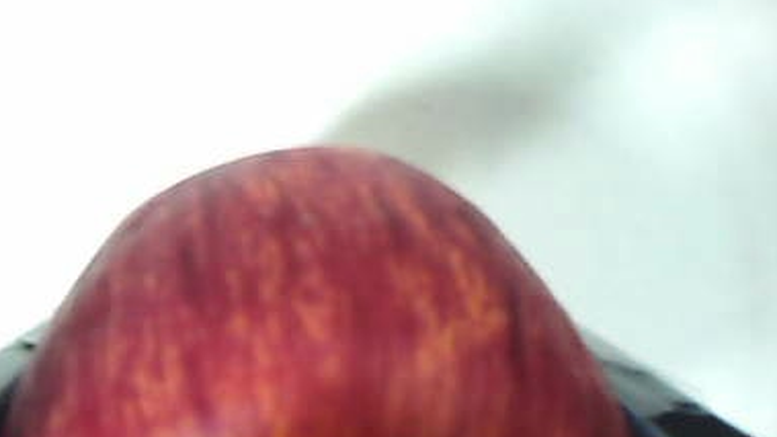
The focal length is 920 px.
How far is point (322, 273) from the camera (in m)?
0.082
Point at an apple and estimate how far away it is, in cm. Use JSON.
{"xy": [306, 370], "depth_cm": 7.6}
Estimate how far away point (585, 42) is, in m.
0.155
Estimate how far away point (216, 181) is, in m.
0.098
